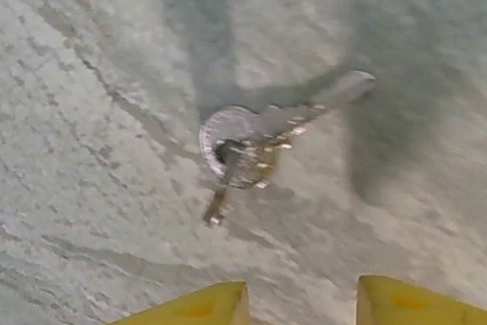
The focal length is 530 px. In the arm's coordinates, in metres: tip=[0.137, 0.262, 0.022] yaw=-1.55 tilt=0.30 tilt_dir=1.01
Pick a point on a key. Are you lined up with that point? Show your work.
Key: pixel (263, 133)
Going straight down, the gripper lands at: (317, 270)
Gap right in the picture ≈ -0.009 m
Gap up in the picture ≈ 0.028 m
Picture right, in the arm's axes = (cos(yaw), sin(yaw)) = (cos(-1.55), sin(-1.55)) = (0.021, -1.000)
Picture up, in the arm's axes = (-sin(yaw), cos(yaw)) = (1.000, 0.021)
Move = gap right × picture right + gap up × picture up = -0.009 × (0.021, -1.000) + 0.028 × (1.000, 0.021) = (0.028, 0.010) m
Goal = tip + move = (0.137, 0.262) + (0.028, 0.010) = (0.165, 0.272) m
Length of the move = √(0.028² + 0.010²) = 0.030 m
Lined up (within 0.02 m)? 0.030 ≥ 0.02, so no
